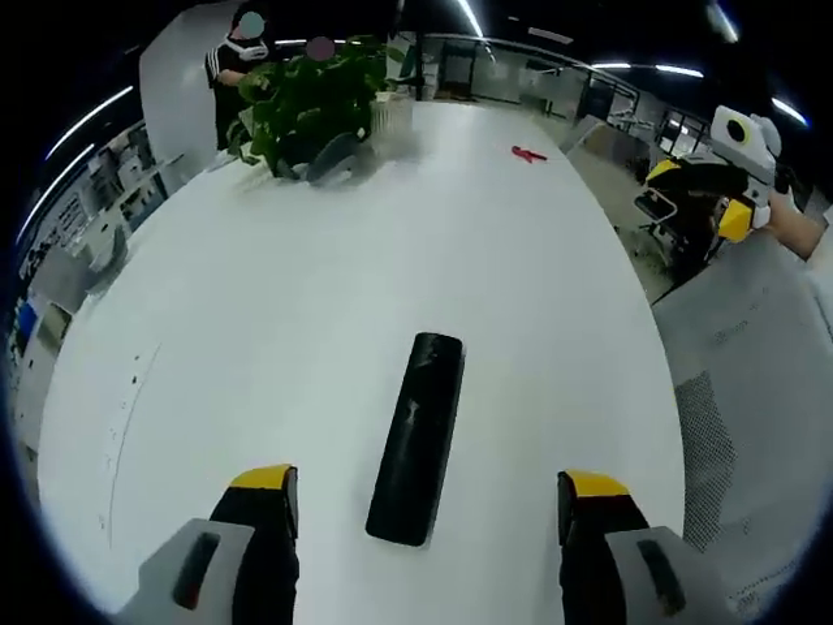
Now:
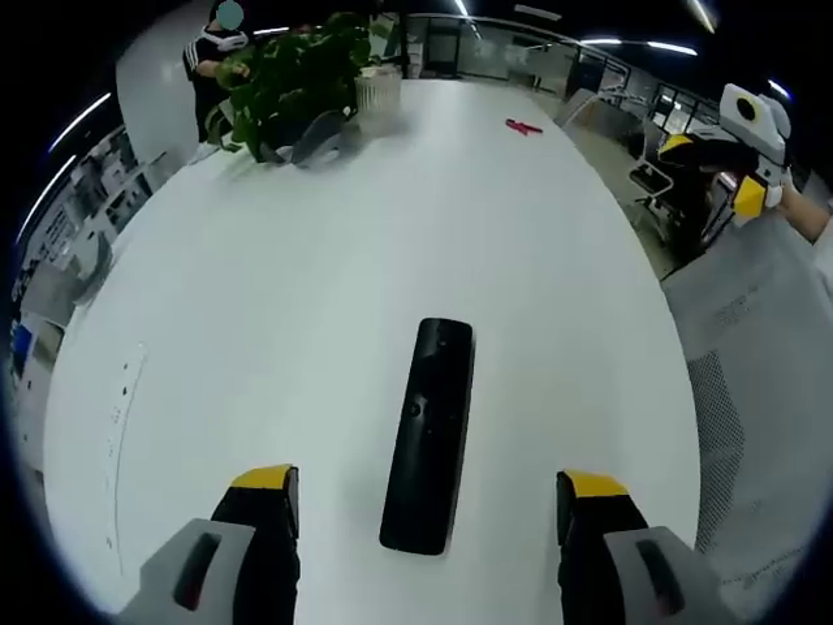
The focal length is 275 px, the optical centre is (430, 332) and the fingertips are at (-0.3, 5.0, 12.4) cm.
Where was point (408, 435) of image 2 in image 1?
[399, 436]
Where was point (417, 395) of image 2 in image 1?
[409, 400]
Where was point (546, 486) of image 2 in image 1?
[541, 486]
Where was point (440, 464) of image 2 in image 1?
[426, 462]
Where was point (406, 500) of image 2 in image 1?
[394, 494]
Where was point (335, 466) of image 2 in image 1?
[330, 461]
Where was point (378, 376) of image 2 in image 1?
[375, 383]
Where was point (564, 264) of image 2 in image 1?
[554, 286]
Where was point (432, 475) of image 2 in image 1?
[418, 472]
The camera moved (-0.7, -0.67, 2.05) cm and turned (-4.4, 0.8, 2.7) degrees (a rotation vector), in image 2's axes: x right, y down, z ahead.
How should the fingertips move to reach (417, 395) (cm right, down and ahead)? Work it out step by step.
In image 1: (409, 400)
Lens distortion: small
With the camera's turn undone = (409, 400) rotated by (4.4, -0.8, -2.7) degrees = (408, 379)
Shift in y = 379 - 395 = -16 px
Pixels from centre = 379 - 332 = 47 px
Depth = (focal length * move down - pixels from centre * move ahead) / shift = (275 * (-0.67) - 47 * 2.05) / (-16) = (-184.25 - 96.35) / (-16) = -280.6 / (-16) = 17.5 cm
Right of the camera = (x - centre x) * depth / focal length = (417 - 430) * 17.5 / 275 = -0.8 cm
Down from the camera = (y - centre y) * depth / focal length = (395 - 332) * 17.5 / 275 = 4.0 cm
Offset = (right, down, depth) - fingertips = (-0.8, 4.0, 17.5) - (-0.3, 5.0, 12.4) = (-0.5, -1.0, 5.1) cm
Between the fingers? no
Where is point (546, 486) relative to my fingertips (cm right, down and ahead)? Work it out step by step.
In image 1: (541, 486)
Lens distortion: too large to triangulate
Depth by eye ≈ 15.2 cm
Right of the camera ≈ 7.8 cm
Down from the camera ≈ 10.3 cm
Offset = (right, down, depth) - fingertips = (7.8, 10.3, 15.2) - (-0.3, 5.0, 12.4) = (8.1, 5.3, 2.8) cm
Between the fingers? no
